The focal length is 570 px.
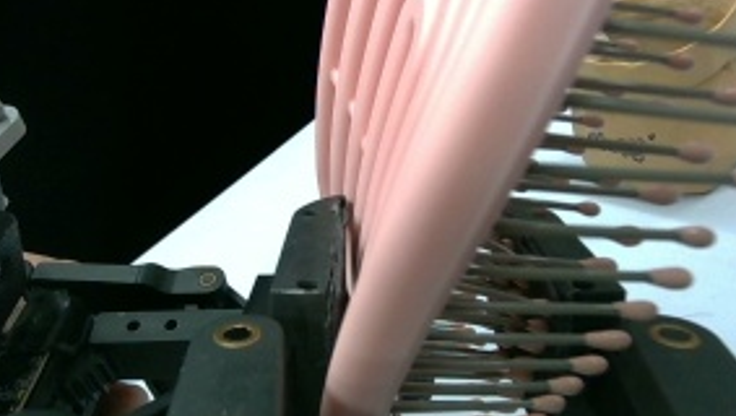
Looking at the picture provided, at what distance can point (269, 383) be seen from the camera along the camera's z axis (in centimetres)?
6.2

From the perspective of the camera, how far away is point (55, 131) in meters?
1.096

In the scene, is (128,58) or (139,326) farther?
(128,58)

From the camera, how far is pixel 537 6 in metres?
0.042

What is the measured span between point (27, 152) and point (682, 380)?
123.0cm

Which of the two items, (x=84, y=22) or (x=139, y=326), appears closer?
(x=139, y=326)

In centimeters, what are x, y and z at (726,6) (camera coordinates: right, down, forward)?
(15.3, -8.6, 23.9)

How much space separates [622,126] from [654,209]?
0.046 metres

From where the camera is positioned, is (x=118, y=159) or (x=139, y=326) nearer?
(x=139, y=326)

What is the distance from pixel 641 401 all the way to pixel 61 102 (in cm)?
122.1

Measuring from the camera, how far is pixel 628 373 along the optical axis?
0.068m

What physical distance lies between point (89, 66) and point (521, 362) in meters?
1.215

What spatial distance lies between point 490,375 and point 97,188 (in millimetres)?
1230

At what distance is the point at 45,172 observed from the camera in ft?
3.617

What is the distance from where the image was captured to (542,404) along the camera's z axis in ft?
0.257

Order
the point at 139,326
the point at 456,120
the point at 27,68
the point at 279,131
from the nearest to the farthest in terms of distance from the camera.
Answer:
1. the point at 456,120
2. the point at 139,326
3. the point at 27,68
4. the point at 279,131

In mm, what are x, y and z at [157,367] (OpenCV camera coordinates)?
(-56, 43, 150)

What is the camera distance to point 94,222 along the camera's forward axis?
1.180 m

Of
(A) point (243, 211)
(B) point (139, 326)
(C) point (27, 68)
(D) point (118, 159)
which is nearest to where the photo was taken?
(B) point (139, 326)

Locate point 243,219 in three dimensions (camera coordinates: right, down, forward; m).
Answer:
(-0.109, 0.010, 0.497)

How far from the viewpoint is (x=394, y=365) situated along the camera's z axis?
0.060 m

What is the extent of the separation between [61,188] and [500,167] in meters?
1.245

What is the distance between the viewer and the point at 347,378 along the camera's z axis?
0.062m
